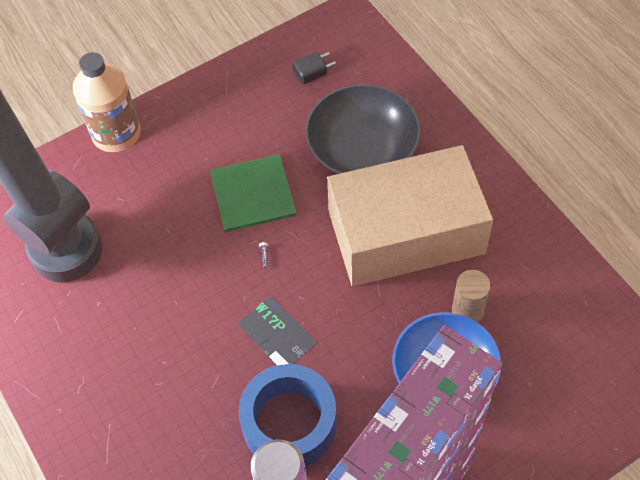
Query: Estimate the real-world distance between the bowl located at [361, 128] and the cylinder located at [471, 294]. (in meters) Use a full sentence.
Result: In the real scene, the bowl located at [361, 128] and the cylinder located at [471, 294] are separated by 0.32 meters, point to point.
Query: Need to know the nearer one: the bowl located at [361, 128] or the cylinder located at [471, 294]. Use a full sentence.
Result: Between the bowl located at [361, 128] and the cylinder located at [471, 294], the one closer to the camera is the cylinder.
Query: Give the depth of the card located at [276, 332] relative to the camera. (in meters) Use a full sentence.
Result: The distance from the camera to the card located at [276, 332] is 1.20 meters.
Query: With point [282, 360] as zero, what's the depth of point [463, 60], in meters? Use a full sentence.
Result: Along the optical axis, point [463, 60] is offset behind point [282, 360] by 1.00 meters.
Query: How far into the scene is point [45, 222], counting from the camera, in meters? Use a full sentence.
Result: From the viewpoint of this photo, point [45, 222] is 1.15 meters away.
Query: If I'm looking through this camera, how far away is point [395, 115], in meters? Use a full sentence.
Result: From the viewpoint of this photo, point [395, 115] is 1.34 meters away.
